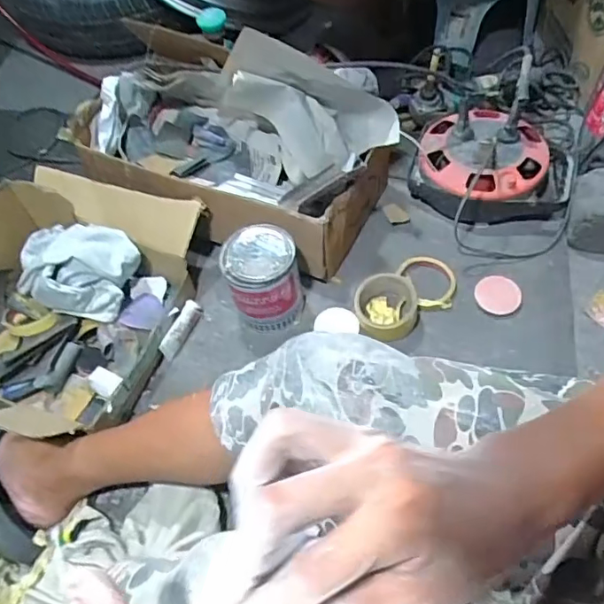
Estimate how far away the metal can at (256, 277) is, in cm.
78.3
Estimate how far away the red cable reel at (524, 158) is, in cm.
88.8
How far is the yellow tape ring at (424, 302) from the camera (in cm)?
83.1
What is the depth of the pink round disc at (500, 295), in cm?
81.2
